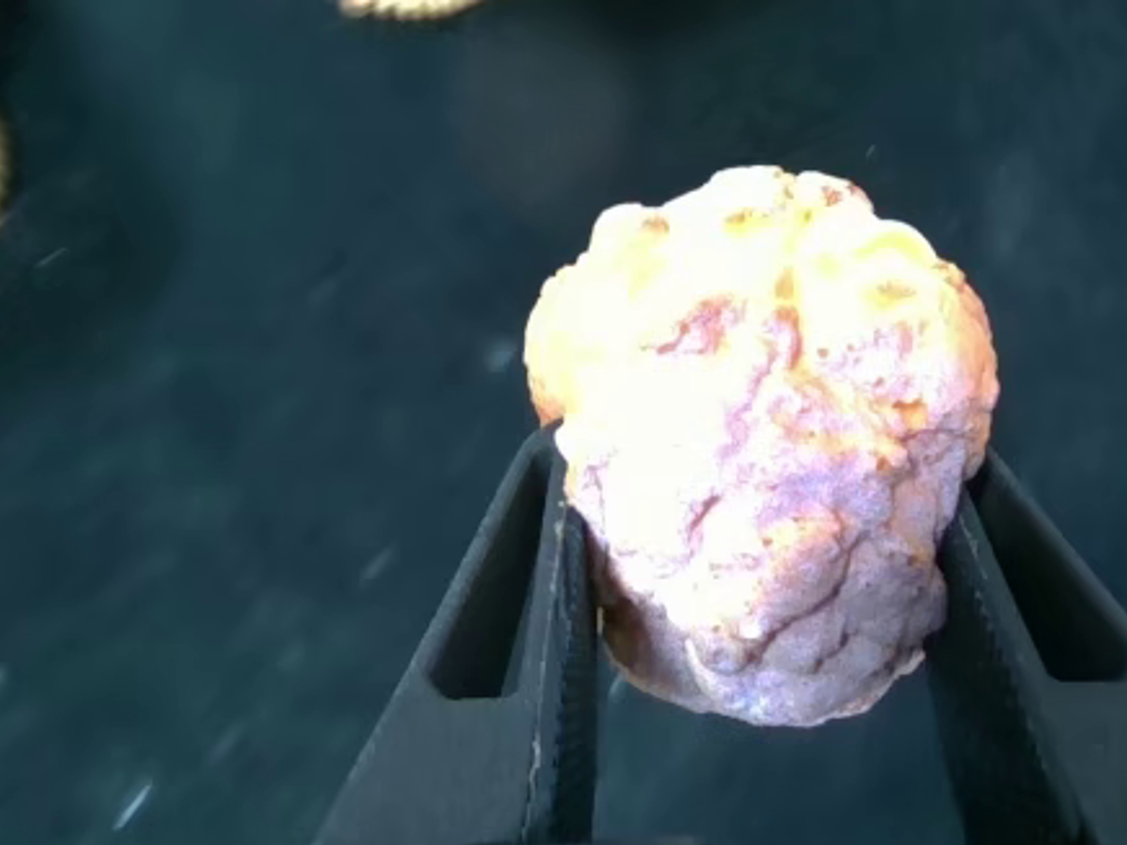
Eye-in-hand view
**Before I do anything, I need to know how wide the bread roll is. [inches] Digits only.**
2.1

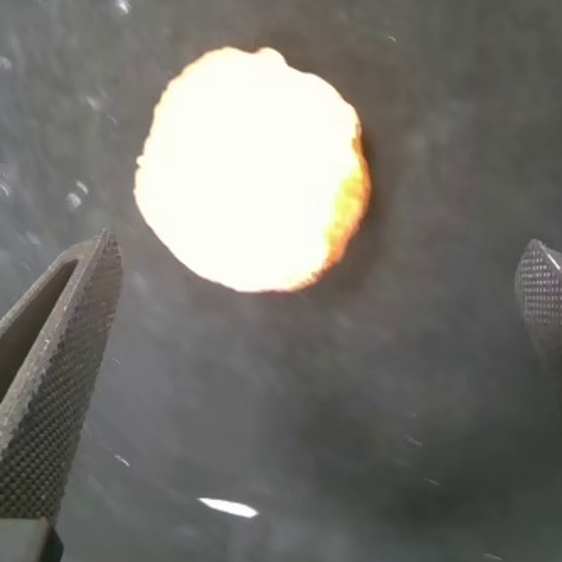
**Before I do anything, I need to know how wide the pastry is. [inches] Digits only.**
2.9

